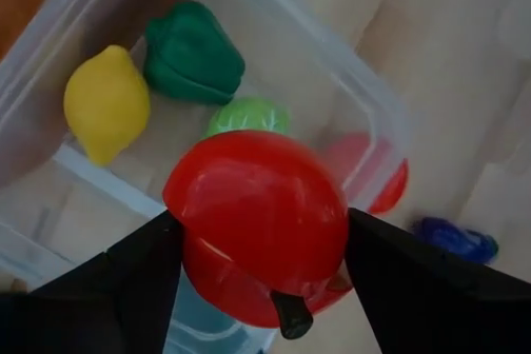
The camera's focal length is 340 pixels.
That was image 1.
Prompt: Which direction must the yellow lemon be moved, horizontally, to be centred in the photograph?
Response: right

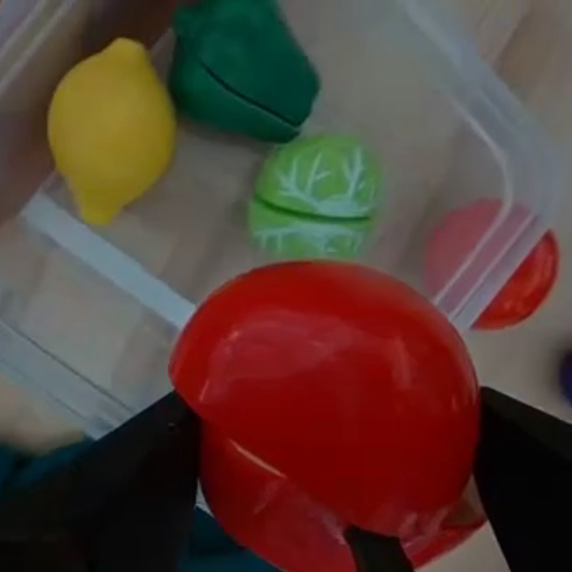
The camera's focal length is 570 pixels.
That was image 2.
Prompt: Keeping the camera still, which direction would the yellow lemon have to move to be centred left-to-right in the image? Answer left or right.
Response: right

